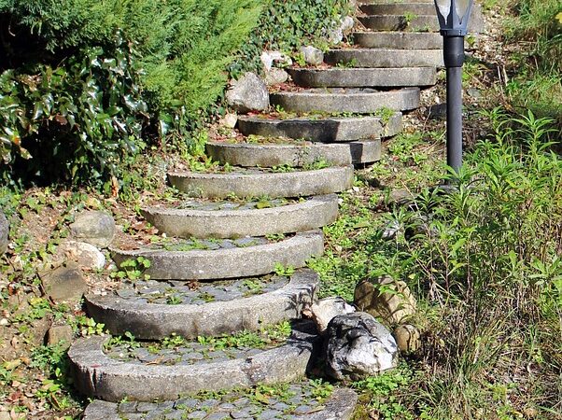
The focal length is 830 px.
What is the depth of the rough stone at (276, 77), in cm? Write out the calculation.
Edges: (264, 77), (288, 77)
True size ≈ 24.6 cm
Apparent size = 288 − 264 = 24 px
Depth = focal length × true size / apparent size = 830 × 24.6 / 24 = 850.8 cm
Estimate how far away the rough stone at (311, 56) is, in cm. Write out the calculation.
Edges: (300, 53), (323, 53)
True size ≈ 24.4 cm
Apparent size = 323 − 300 = 23 px
Depth = focal length × true size / apparent size = 830 × 24.4 / 23 = 880.5 cm
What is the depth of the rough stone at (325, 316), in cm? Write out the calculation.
Edges: (317, 329), (354, 306)
True size ≈ 27.0 cm
Apparent size = √((354 − 317)² + (329 − 306)²) = 44 px
Depth = focal length × true size / apparent size = 830 × 27.0 / 44 = 509.3 cm
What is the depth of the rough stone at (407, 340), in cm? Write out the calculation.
Edges: (406, 324), (406, 353)
True size ≈ 16.9 cm
Apparent size = 353 − 324 = 29 px
Depth = focal length × true size / apparent size = 830 × 16.9 / 29 = 483.7 cm
